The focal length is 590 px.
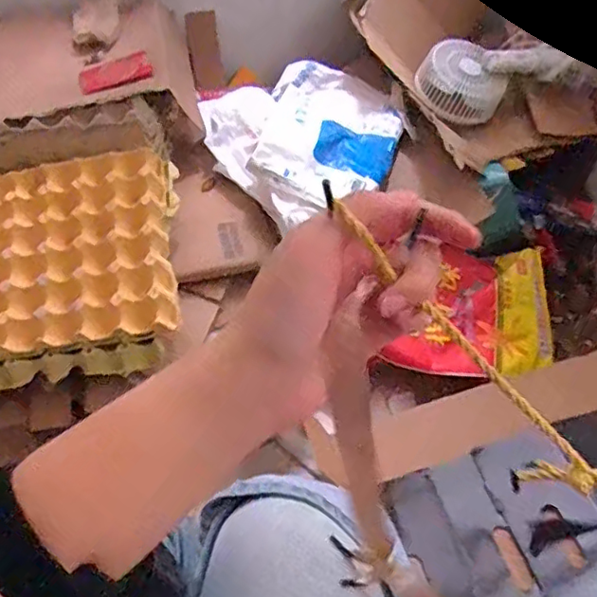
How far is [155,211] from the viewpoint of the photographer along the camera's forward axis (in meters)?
0.846

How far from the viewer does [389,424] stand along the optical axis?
1.042 metres

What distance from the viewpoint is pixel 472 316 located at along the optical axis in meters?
1.039

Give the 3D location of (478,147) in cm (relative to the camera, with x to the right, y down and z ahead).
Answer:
(32.4, -27.2, 106.2)

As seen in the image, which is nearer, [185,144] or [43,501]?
[43,501]

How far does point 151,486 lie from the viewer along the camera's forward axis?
25.7cm

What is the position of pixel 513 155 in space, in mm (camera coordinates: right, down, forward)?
(387, -257, 1062)

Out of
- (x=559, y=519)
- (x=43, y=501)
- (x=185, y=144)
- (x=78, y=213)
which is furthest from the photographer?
(x=185, y=144)

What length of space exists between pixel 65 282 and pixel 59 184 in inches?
6.28

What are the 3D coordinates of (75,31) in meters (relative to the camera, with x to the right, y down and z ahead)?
(-0.364, -0.435, 0.962)

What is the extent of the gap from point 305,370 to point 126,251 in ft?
1.988

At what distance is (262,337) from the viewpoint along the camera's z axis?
0.863 ft

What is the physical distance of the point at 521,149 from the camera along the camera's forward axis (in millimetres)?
1067

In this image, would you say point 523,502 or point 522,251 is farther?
point 522,251

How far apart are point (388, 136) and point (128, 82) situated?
17.33 inches

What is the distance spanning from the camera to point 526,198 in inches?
41.74

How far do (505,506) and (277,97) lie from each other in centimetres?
77.7

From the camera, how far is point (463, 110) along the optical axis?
1.080 meters

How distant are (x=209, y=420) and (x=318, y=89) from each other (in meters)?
0.937

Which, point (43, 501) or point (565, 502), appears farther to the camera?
point (565, 502)

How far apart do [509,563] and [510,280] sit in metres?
0.480

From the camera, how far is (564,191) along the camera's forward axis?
1.100 m

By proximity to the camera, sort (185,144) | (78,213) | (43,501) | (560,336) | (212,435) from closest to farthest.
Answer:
1. (43,501)
2. (212,435)
3. (78,213)
4. (185,144)
5. (560,336)
